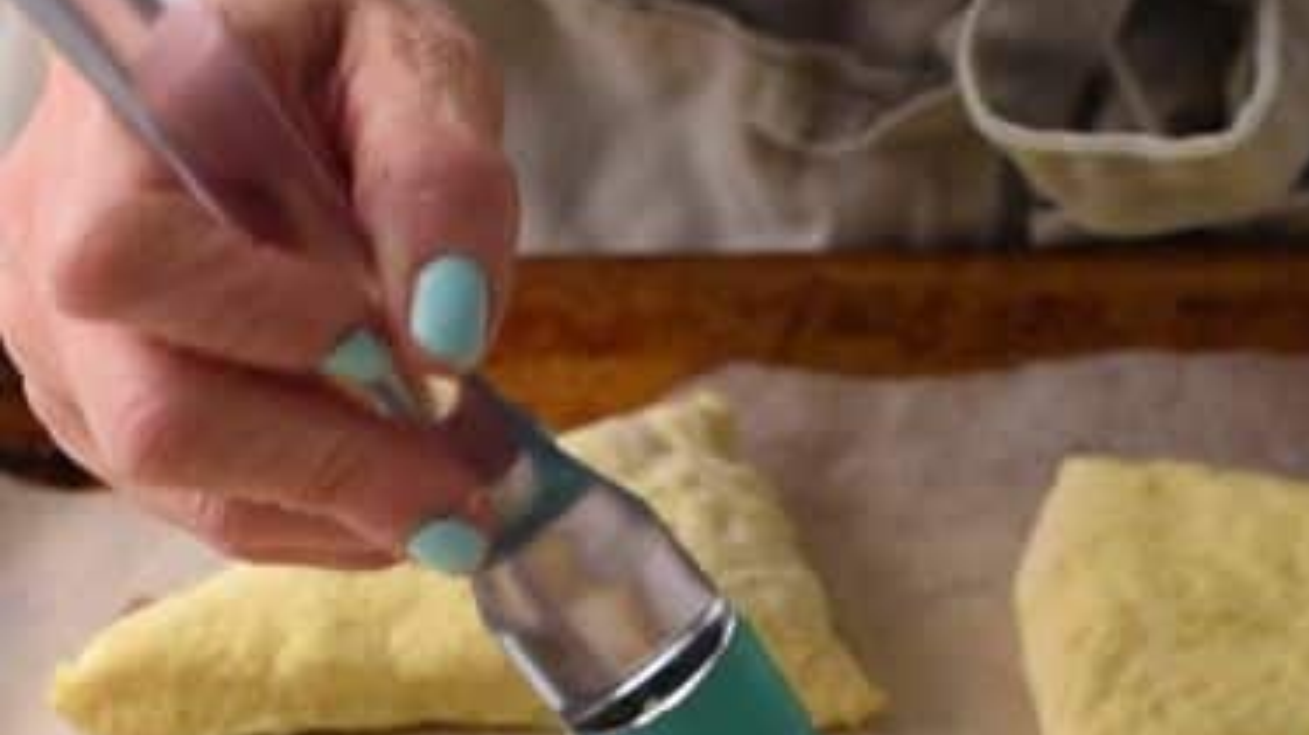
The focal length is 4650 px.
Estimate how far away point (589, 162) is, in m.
0.737
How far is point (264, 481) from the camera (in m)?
0.522
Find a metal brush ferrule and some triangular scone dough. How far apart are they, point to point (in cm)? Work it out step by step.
Metal brush ferrule: at (596, 596), depth ≈ 54.2 cm
Triangular scone dough: at (432, 621), depth ≈ 66.5 cm
Difference in the image plane ≈ 3.1 cm
Depth difference = 66.5 - 54.2 = 12.3 cm
Total distance = sqrt(difference in the image plane^2 + depth difference^2) = sqrt(3.1^2 + 12.3^2) = 12.7 cm
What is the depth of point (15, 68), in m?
0.743
